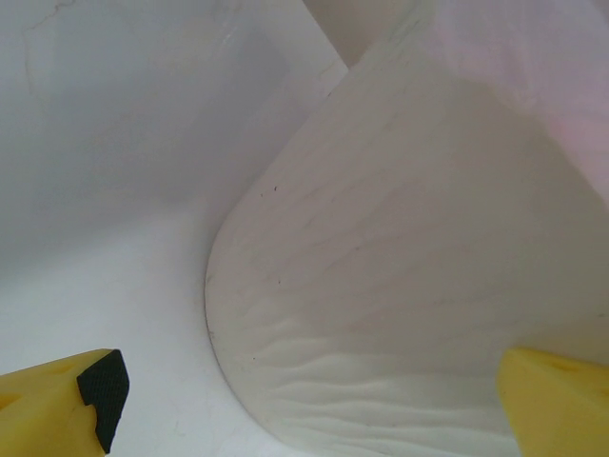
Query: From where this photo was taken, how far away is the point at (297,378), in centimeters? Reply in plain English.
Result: The z-distance from the camera to the point at (297,378) is 17.0cm.
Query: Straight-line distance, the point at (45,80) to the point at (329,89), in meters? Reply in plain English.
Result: The direct distance between the point at (45,80) and the point at (329,89) works out to 0.280m.
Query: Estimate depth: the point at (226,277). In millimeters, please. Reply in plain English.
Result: The range from the camera to the point at (226,277) is 213mm.
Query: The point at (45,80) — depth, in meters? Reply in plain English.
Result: From where the picture was taken, the point at (45,80) is about 0.239m away.
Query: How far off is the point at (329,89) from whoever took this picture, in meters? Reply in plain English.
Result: The point at (329,89) appears at a camera distance of 0.429m.
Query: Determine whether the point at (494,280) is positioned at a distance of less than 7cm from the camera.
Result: No.
